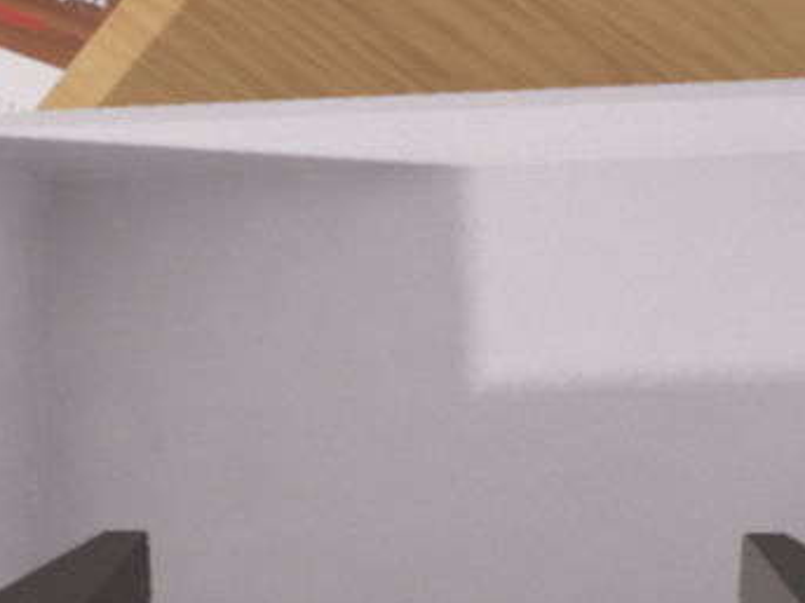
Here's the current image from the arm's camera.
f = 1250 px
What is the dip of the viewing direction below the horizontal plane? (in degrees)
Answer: 84
